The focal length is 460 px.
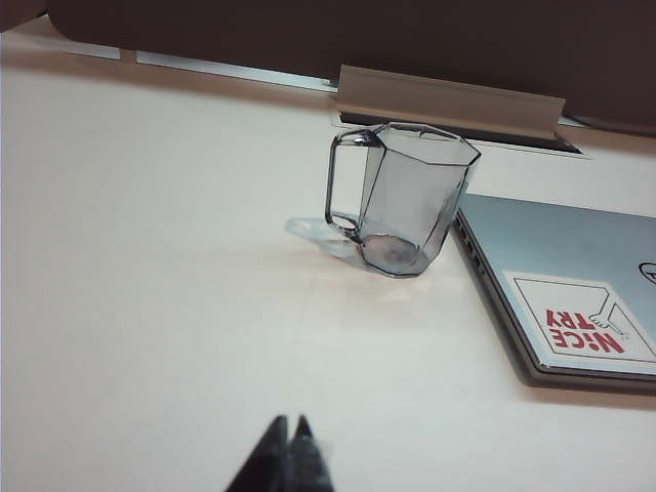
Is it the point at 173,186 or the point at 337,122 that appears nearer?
the point at 173,186

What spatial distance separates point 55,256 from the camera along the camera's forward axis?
327 mm

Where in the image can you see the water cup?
[412, 198]

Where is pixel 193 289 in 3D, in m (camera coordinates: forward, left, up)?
(0.322, 0.099, -0.029)

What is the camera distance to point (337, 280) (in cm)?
35.8

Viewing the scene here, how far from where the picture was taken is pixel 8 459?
0.21 m

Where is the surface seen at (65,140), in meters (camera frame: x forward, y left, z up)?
(0.470, 0.273, 0.107)

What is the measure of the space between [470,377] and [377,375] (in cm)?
6.2

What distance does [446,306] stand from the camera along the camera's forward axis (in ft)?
1.16

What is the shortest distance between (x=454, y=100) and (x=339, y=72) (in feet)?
0.61

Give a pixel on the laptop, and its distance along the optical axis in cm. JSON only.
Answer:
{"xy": [574, 288], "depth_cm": 36.6}

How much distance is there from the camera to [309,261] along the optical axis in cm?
37.1

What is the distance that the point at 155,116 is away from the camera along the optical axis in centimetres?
55.9

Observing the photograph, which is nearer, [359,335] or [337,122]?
[359,335]

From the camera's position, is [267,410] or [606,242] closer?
[267,410]

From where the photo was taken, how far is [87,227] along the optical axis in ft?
1.18

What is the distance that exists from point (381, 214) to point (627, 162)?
57.2 cm

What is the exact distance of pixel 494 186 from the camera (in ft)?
1.84

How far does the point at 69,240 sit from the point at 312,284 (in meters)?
0.18
